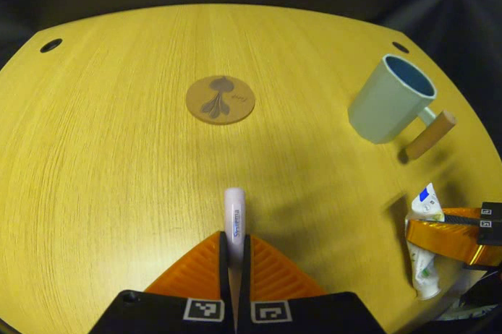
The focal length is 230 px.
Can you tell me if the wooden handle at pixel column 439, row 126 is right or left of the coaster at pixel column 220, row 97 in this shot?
right
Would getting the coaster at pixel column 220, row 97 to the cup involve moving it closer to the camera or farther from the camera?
closer
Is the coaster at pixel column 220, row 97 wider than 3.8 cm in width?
yes
